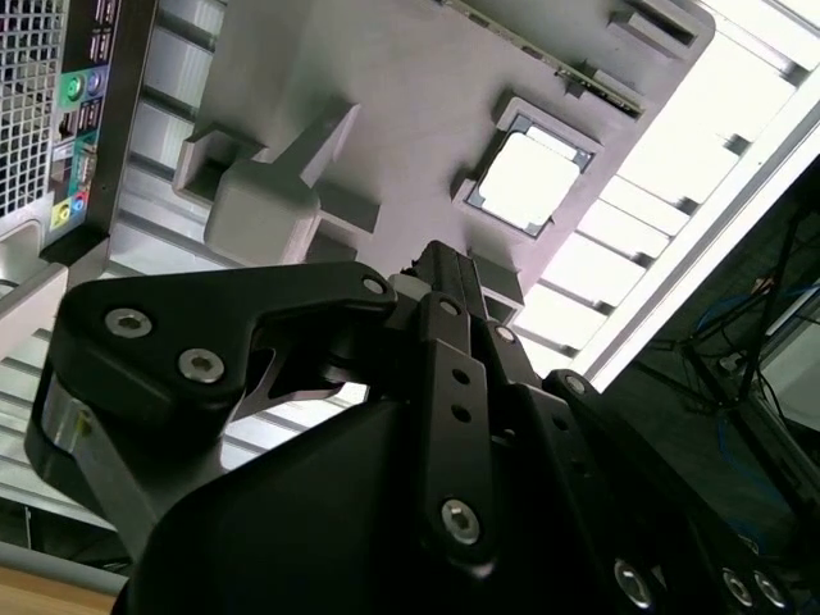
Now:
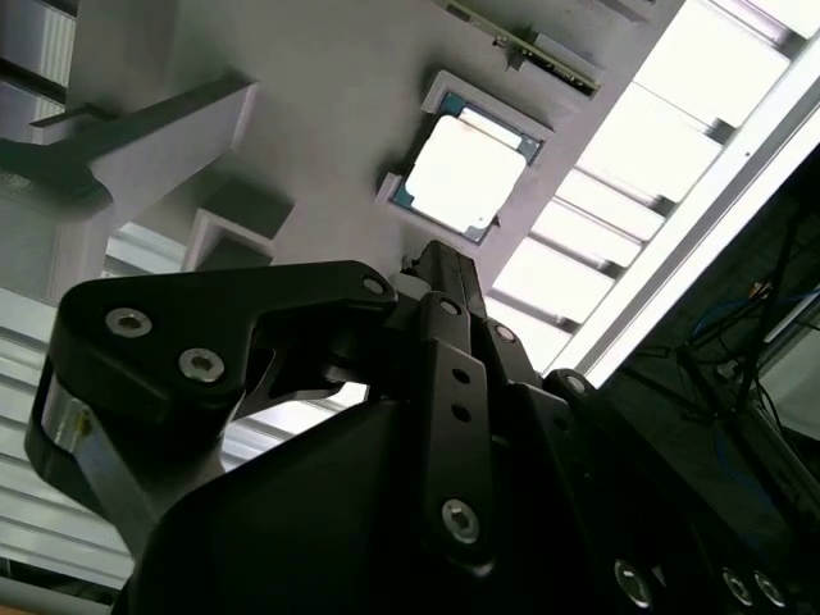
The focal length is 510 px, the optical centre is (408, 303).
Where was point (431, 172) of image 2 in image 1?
[500, 178]
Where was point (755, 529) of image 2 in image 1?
[756, 519]
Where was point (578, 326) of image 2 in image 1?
[612, 309]
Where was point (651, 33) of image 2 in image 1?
[682, 69]
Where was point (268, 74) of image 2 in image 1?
[369, 97]
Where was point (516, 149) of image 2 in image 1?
[572, 160]
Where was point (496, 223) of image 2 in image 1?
[551, 220]
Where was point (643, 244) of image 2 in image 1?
[670, 238]
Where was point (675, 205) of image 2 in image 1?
[698, 206]
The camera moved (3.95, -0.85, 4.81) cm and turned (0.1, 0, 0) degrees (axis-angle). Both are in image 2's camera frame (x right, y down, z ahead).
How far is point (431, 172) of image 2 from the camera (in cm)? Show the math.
Same point in image 1: (500, 178)
Lens distortion: small
Corrected for the turn = (500, 178) rotated by (-0.1, 0, 0) degrees = (500, 179)
Parallax in x = 500 - 431 = 69 px
Pixels from centre = 500 - 408 = 92 px
Depth = (focal length * move right - pixels from centre * move ahead) / parallax = (510 * 3.95 - 92 * 4.81) / 69 = (2014.5 - 442.52) / 69 = 1571.98 / 69 = 22.8 cm
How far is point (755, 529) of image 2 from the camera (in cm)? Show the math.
Same point in image 1: (756, 519)
Lens distortion: small
Corrected for the turn = (756, 519) rotated by (-0.1, 0, 0) degrees = (756, 520)
Parallax in y = 520 - 529 = -9 px, too small to triangulate
Depth ~ 165.4 cm
